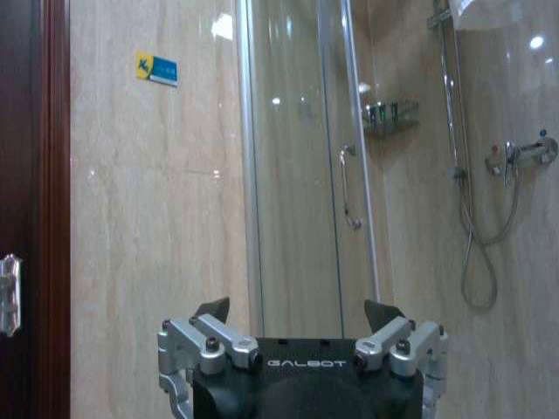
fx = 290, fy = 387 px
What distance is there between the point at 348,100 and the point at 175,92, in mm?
Looks like 539mm.
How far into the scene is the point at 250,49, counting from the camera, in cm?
Roughly 103.6cm from the viewpoint.
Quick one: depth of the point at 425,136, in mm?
Roughly 1343mm from the viewpoint.
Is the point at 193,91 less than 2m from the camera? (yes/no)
Yes
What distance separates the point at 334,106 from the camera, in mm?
Around 722mm.
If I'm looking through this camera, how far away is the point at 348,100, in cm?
It's roughly 70.6cm from the lens.
